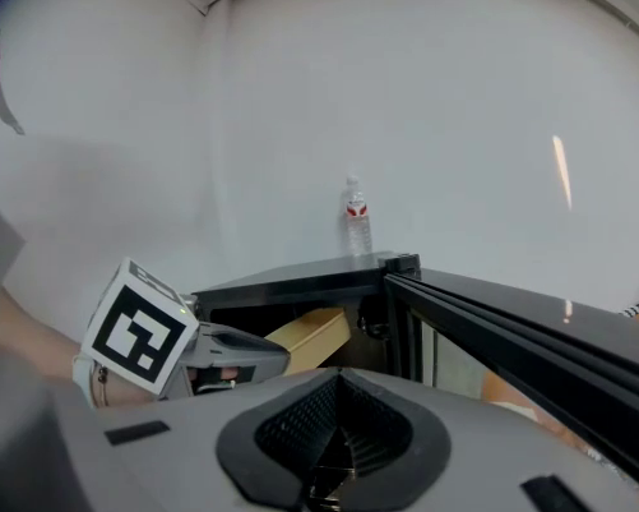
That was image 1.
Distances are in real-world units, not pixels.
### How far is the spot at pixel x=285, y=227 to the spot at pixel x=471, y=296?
I'd say 60.3 centimeters.

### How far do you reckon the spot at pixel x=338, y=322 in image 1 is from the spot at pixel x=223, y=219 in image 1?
Best guess: 61.5 centimeters.

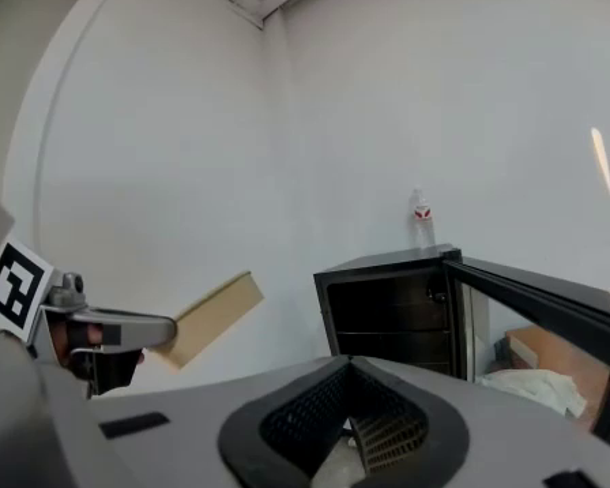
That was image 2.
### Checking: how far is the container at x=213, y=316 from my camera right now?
It's roughly 23.9 centimeters from the lens.

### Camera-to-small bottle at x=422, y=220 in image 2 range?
Estimated at 63.9 centimeters.

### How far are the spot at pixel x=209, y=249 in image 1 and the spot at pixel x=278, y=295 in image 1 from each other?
Approximately 57.5 centimeters.

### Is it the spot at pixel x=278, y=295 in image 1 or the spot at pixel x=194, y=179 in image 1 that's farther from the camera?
That would be the spot at pixel x=194, y=179 in image 1.

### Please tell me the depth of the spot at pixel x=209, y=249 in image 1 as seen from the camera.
Maybe 71.9 centimeters.

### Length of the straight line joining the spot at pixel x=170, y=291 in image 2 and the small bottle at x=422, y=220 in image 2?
About 84.4 centimeters, straight-line.

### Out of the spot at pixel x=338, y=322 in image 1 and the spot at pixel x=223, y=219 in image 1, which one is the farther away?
The spot at pixel x=223, y=219 in image 1, it's more distant.

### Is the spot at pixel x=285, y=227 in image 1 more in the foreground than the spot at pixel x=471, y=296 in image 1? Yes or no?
no

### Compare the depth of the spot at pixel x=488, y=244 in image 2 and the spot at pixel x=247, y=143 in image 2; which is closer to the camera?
The spot at pixel x=488, y=244 in image 2, I think.

